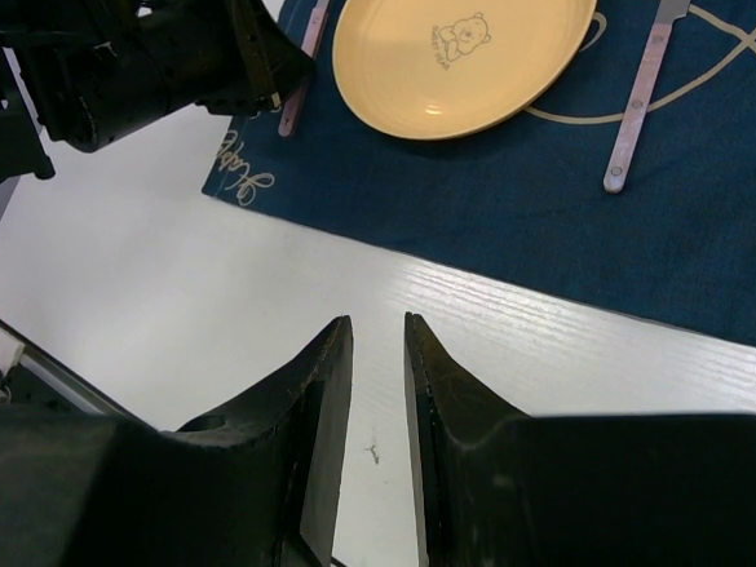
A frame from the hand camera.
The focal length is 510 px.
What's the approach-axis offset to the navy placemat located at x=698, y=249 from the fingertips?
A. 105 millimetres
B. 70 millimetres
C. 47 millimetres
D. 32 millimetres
A

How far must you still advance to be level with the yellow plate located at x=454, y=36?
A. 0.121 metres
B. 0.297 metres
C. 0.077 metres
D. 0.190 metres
B

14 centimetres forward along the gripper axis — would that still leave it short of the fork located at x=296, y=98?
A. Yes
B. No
A

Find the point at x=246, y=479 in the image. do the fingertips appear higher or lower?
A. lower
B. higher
B

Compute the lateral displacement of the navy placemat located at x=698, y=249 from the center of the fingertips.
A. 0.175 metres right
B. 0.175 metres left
A

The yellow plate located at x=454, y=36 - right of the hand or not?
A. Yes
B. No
A

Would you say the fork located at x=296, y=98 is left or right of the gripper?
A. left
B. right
A

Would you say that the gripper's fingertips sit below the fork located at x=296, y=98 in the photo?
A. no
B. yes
B

